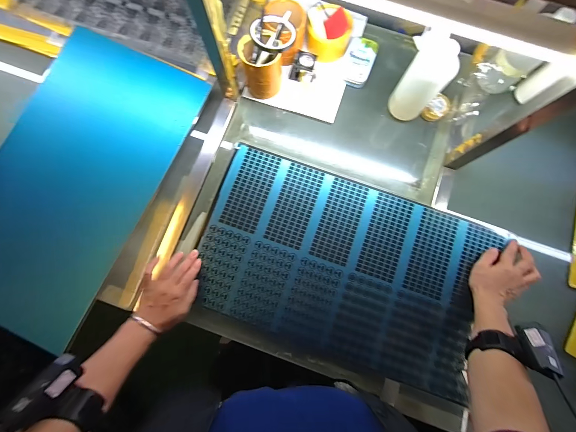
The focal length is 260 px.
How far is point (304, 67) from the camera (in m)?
0.548
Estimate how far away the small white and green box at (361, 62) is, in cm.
58.6
